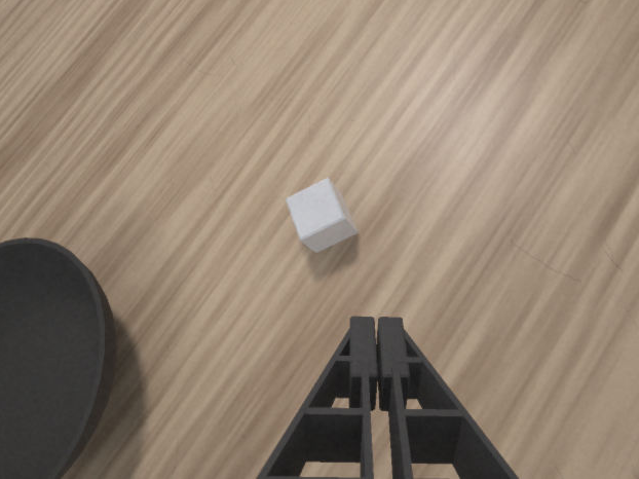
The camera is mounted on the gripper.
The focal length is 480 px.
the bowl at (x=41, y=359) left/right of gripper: left
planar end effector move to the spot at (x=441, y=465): 3.2 centimeters right, 9.7 centimeters down
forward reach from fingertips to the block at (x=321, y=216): 9.8 centimeters
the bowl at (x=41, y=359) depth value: 27.6 centimeters
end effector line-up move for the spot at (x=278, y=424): 4.2 centimeters left, 10.4 centimeters down
